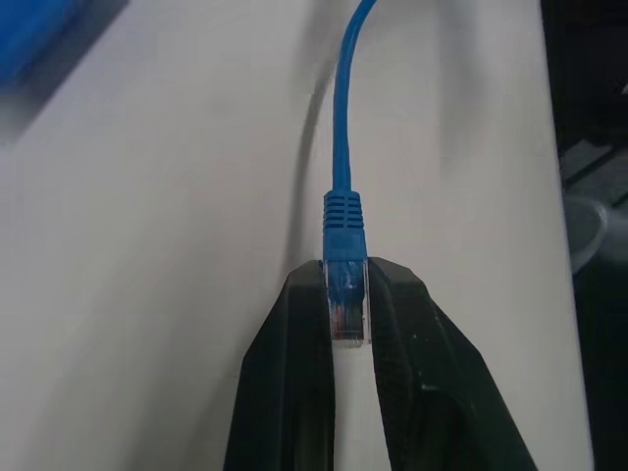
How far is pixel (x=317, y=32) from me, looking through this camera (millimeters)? ~194 mm.
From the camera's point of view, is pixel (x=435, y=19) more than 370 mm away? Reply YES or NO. NO.
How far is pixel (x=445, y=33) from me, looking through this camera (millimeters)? ~214 mm.
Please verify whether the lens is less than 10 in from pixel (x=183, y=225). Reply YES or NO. YES.
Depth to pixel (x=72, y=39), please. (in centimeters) ~16.6 cm.
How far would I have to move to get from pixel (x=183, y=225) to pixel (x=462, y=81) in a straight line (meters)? ~0.157 m.
